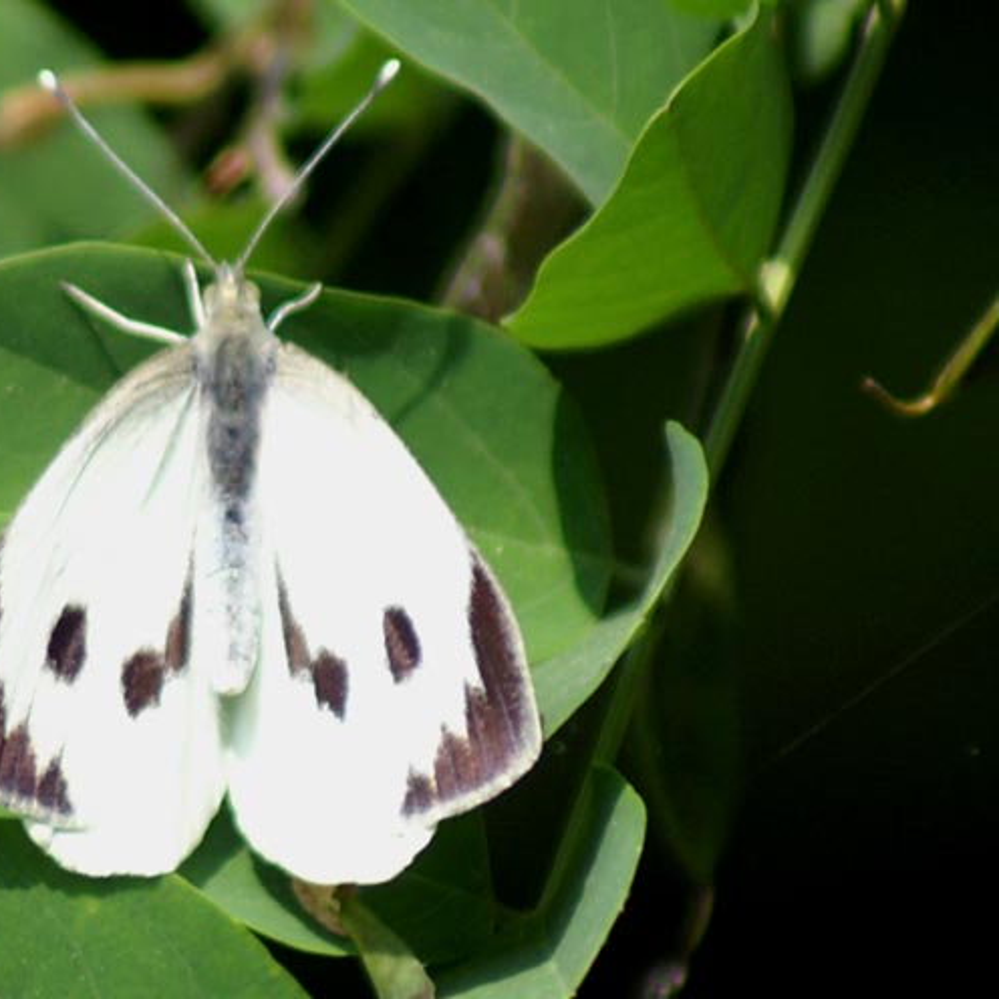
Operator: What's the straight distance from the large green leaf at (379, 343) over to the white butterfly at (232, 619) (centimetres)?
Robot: 1.7
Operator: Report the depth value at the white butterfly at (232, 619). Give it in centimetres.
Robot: 15.9
